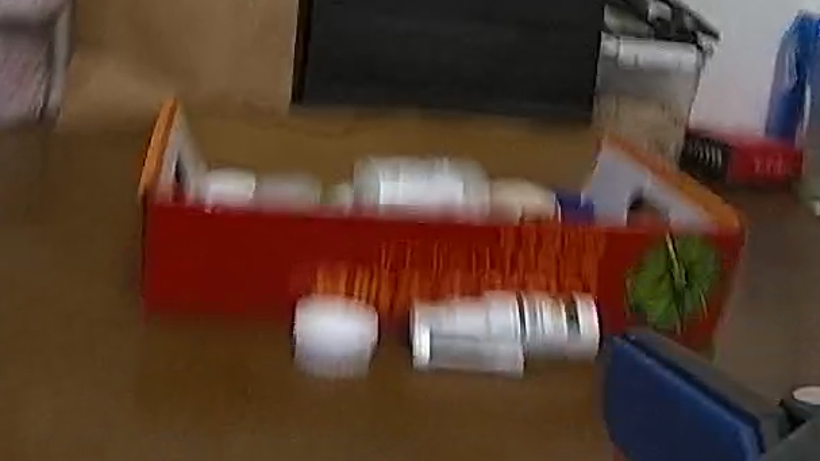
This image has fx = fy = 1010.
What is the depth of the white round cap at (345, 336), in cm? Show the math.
Real size ≈ 4.0 cm
Opposite edges: (295, 336), (377, 336)
Apparent size = 377 - 295 = 82 px
Depth = focal length · real size / apparent size = 1010 · 4.0 / 82 = 49.3 cm
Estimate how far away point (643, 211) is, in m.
0.649
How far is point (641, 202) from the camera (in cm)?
65.8
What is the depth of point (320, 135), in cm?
72.8
